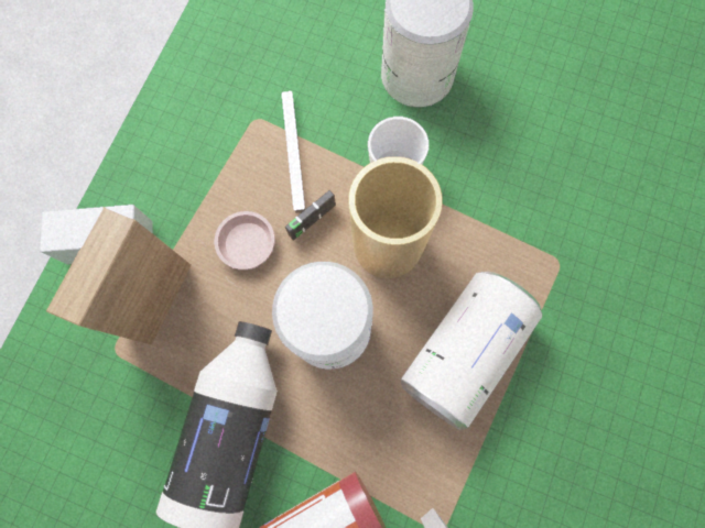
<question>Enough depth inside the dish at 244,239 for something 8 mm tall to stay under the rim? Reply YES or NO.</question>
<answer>YES</answer>
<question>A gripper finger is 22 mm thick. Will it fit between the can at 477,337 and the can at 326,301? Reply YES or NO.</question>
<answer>YES</answer>
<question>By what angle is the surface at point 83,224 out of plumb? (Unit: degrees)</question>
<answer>90°</answer>
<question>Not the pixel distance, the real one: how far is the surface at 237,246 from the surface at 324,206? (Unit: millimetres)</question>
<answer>92 mm</answer>
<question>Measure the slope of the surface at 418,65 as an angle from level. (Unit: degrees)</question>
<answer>90°</answer>
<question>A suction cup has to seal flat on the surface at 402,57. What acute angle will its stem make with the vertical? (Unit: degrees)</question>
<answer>90°</answer>
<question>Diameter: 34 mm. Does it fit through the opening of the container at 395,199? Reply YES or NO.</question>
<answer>YES</answer>
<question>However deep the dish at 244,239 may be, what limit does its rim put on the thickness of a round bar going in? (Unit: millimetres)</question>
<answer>50 mm</answer>
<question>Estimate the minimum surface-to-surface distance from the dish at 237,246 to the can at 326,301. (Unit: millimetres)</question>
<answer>49 mm</answer>
